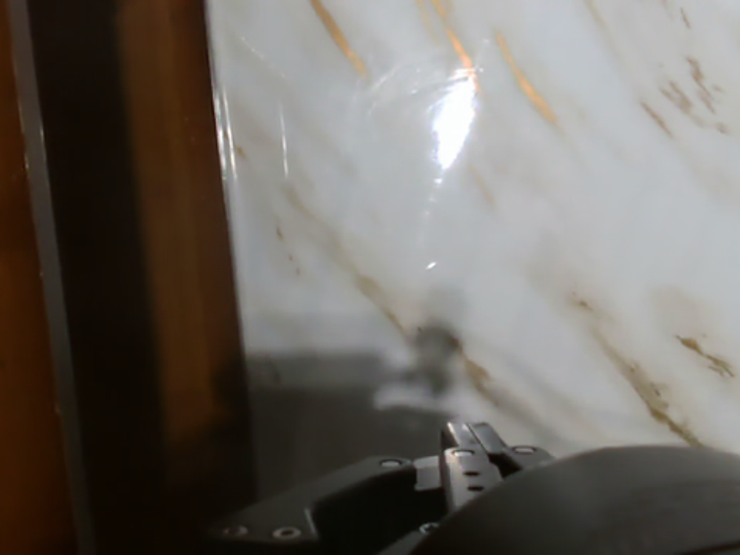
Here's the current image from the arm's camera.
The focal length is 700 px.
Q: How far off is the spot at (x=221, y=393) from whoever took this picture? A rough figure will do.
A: 45 cm.
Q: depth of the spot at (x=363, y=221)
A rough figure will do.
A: 45 cm.
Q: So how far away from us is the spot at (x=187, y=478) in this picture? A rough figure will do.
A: 45 cm.
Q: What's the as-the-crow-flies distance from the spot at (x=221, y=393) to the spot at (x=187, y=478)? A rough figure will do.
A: 6 cm.
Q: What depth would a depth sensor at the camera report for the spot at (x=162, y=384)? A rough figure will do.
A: 44 cm.
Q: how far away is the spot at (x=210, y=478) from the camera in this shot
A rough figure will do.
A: 45 cm.
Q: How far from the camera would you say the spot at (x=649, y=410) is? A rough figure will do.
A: 46 cm.
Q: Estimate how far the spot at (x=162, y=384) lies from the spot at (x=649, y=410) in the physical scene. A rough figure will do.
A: 32 cm.
